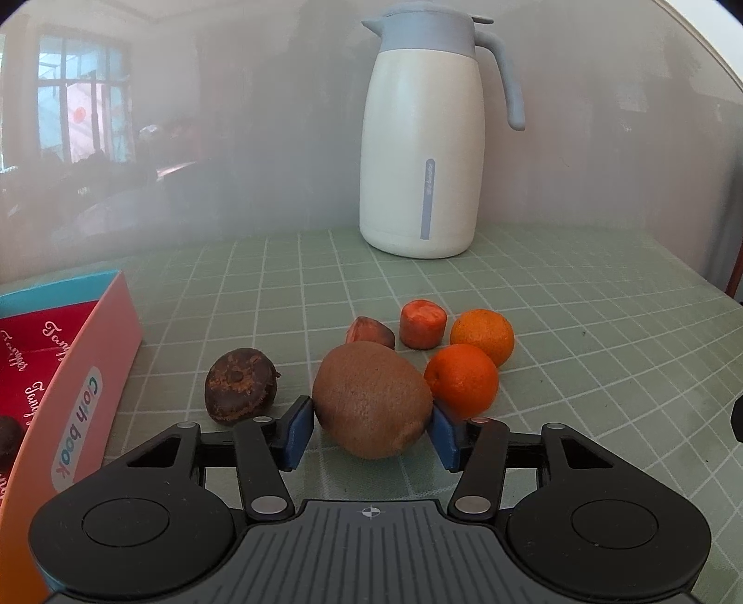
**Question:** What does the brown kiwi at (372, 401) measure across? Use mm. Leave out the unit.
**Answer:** 50

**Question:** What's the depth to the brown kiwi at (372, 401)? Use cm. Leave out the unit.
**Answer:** 12.3

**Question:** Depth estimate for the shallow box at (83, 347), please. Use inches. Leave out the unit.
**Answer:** 5.3

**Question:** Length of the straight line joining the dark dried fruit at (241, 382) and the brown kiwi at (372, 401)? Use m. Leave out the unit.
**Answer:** 0.077

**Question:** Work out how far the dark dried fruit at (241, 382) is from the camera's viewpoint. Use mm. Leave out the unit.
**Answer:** 163

